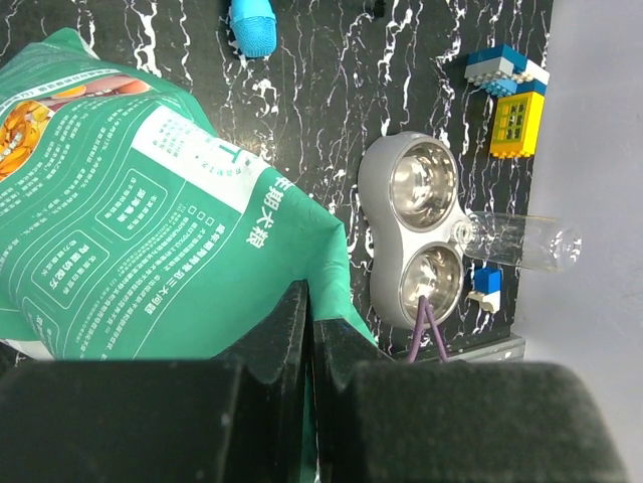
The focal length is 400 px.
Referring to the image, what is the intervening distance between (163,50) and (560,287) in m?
0.793

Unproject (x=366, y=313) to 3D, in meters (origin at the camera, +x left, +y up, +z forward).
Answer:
(-0.081, -0.106, 0.610)

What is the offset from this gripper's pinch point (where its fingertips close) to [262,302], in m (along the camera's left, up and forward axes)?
(0.020, -0.006, 0.016)

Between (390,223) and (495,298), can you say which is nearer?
(390,223)

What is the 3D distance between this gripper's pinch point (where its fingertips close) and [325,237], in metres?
0.023

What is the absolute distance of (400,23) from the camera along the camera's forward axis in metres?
0.557

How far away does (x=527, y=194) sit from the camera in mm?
780

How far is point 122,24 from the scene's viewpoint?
1.269ft

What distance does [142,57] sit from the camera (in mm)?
400

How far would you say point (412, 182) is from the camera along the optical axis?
0.591m

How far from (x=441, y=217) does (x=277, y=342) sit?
0.539 meters

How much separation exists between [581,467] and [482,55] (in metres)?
0.706

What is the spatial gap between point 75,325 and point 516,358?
0.888 m

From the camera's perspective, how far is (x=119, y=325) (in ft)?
0.605

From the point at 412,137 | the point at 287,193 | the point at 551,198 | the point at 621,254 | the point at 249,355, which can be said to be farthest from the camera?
the point at 551,198

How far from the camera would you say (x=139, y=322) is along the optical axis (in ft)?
0.594

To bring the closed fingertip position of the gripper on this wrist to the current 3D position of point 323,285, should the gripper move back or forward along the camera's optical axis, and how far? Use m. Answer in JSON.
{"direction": "back", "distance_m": 0.019}

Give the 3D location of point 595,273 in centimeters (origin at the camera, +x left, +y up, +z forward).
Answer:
(-51.8, -5.2, 71.7)

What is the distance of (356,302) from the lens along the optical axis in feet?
1.960

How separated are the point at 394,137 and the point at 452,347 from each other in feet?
1.361

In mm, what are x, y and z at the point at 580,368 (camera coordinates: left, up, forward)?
(-516, -240, 754)

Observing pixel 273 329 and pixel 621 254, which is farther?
pixel 621 254

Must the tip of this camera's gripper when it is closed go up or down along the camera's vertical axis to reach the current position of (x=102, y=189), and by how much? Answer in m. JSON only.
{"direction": "up", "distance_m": 0.048}

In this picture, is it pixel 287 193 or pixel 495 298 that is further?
pixel 495 298

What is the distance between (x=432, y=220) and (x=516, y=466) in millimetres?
582

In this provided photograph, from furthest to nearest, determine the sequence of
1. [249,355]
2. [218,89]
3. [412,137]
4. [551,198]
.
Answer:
1. [551,198]
2. [412,137]
3. [218,89]
4. [249,355]

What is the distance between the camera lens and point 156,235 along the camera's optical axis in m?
0.194
